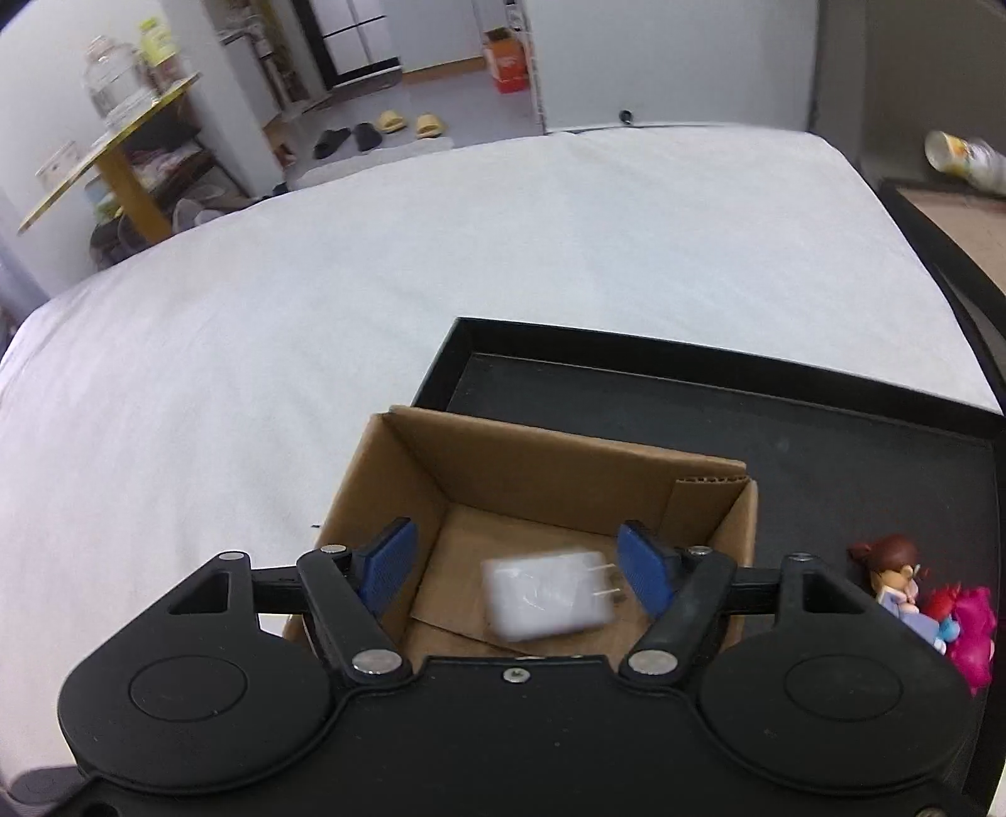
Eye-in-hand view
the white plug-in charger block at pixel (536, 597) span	6 cm
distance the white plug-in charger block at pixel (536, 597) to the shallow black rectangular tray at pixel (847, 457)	20 cm
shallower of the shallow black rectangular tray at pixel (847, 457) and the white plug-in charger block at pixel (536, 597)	the white plug-in charger block
